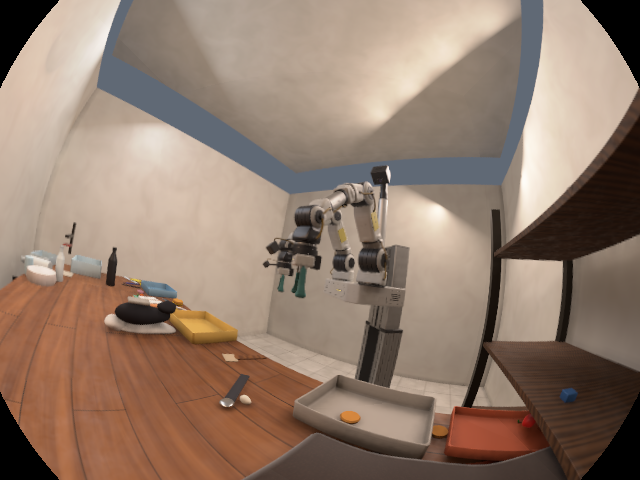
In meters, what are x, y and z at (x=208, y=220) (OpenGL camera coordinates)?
(-1.388, 0.243, -2.404)

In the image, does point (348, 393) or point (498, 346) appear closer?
point (348, 393)

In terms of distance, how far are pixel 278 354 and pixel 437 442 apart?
257.7cm

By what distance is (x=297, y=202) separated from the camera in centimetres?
356.3

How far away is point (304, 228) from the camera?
53.7cm

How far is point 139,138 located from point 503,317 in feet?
14.259

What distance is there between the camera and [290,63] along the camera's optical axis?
155.7cm

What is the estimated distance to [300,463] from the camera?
0.187m

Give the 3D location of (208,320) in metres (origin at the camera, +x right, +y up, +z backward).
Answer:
(-0.566, -0.409, -0.929)

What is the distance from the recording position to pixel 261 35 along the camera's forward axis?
121.3 cm

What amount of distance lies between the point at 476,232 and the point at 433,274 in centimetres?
73.5

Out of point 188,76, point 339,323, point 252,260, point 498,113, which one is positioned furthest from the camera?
point 252,260

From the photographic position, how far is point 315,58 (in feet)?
4.847

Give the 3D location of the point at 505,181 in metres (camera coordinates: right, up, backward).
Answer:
(2.148, 0.677, -1.747)

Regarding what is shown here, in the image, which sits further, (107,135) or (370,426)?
(107,135)

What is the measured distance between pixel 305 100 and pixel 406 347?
3.117 m

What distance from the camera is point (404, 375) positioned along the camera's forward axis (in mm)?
2083

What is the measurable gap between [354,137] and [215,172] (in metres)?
1.906

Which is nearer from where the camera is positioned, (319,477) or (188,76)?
(319,477)

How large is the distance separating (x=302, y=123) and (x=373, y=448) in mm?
2991

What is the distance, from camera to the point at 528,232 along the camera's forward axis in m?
0.412

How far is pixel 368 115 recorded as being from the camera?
7.150ft

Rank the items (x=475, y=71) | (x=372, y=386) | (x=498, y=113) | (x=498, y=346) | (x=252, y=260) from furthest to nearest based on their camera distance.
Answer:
(x=252, y=260) > (x=498, y=113) > (x=475, y=71) > (x=498, y=346) > (x=372, y=386)
